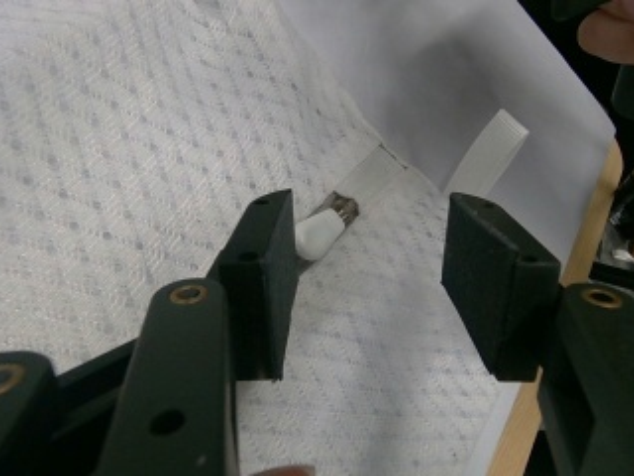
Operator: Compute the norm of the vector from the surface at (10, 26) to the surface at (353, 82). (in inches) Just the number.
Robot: 4.3
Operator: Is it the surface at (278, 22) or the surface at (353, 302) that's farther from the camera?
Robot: surface at (278, 22)
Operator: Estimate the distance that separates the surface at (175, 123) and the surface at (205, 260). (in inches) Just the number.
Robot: 1.7
